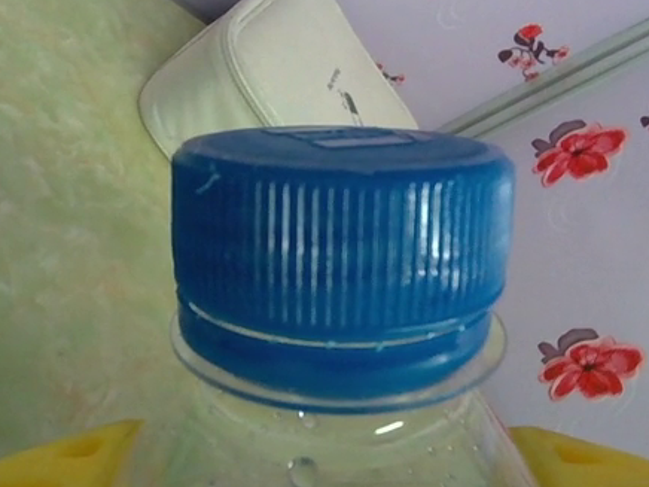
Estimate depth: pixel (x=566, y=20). 27.5 in.
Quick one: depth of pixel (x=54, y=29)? 15.1 in.
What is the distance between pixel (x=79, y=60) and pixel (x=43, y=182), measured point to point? 4.3 in.
